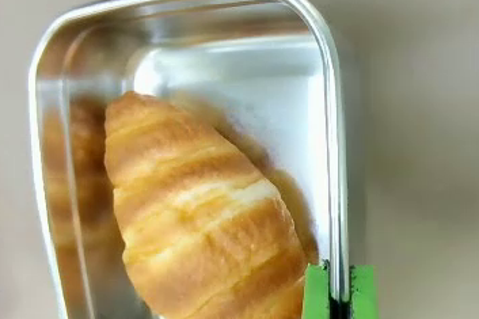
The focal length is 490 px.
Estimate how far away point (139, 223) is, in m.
0.183
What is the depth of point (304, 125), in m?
0.200
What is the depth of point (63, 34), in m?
0.166
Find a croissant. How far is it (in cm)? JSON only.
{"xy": [216, 259], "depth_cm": 17.1}
